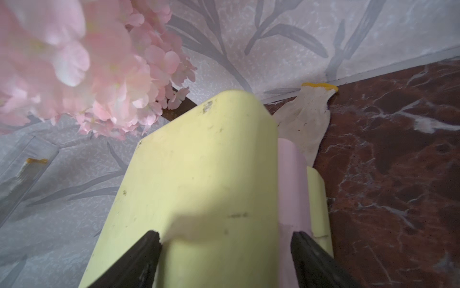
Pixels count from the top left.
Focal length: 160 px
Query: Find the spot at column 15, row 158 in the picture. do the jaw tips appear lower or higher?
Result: lower
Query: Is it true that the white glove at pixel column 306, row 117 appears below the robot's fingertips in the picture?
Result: no
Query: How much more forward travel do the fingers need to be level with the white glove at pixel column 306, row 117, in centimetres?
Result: 26.0
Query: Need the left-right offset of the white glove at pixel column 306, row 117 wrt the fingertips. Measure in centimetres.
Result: 16.5 right
